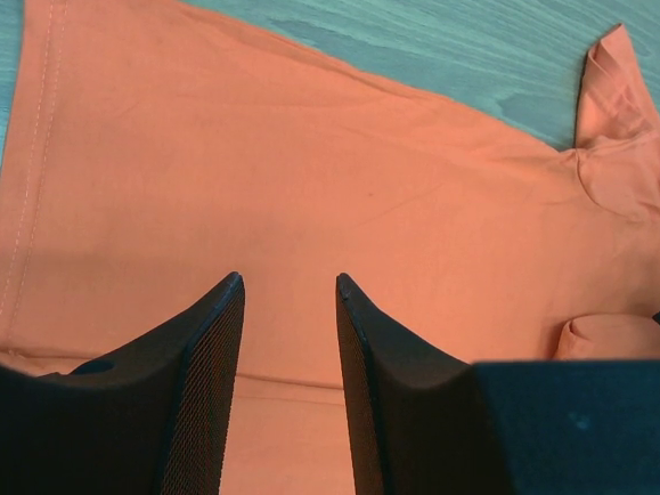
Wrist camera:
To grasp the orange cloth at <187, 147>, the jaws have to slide left.
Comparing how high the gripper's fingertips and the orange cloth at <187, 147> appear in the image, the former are lower.
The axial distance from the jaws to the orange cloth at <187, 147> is 4.4 in.
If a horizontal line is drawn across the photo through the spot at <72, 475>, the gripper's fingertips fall above it.
